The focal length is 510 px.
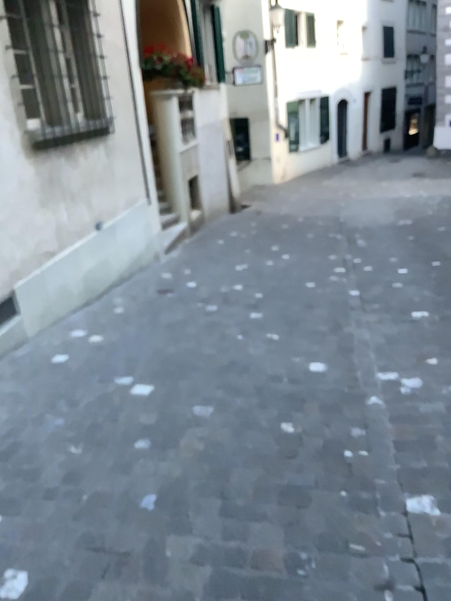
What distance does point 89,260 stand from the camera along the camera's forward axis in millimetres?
4734

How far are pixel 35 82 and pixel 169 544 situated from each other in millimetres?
3504

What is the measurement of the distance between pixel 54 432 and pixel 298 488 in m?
1.20

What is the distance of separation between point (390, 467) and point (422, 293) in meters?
2.65

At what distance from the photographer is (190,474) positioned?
2059 millimetres

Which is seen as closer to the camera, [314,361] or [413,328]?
[314,361]

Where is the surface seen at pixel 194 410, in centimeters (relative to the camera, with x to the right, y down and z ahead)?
(-15, 60, 259)

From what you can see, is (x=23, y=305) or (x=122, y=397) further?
(x=23, y=305)

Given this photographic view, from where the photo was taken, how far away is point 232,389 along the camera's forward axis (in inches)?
111

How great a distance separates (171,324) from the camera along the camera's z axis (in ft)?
13.1

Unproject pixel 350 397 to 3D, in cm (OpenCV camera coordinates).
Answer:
(66, 54, 269)

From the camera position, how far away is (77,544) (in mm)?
1697

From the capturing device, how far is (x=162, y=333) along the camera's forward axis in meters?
3.80

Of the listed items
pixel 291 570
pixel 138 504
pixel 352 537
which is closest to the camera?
pixel 291 570

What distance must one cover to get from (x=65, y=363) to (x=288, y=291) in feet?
7.34

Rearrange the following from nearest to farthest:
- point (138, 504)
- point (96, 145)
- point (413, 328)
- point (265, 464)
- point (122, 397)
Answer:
point (138, 504) → point (265, 464) → point (122, 397) → point (413, 328) → point (96, 145)

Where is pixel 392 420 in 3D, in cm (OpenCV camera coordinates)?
(80, 60, 242)

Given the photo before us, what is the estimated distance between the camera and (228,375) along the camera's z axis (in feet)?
9.85

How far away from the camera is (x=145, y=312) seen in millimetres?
4332

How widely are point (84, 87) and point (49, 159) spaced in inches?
41.5

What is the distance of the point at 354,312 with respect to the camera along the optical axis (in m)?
4.09

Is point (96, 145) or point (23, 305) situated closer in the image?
point (23, 305)

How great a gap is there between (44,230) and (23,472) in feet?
7.65
